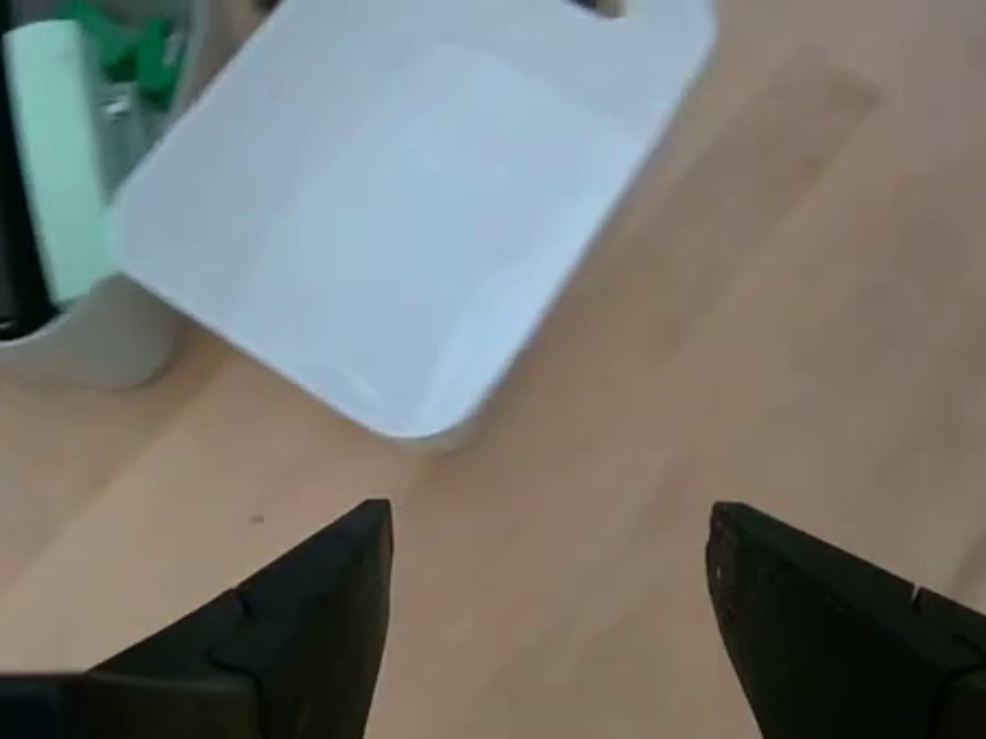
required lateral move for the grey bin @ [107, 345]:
left
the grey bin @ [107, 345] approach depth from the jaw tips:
146 millimetres
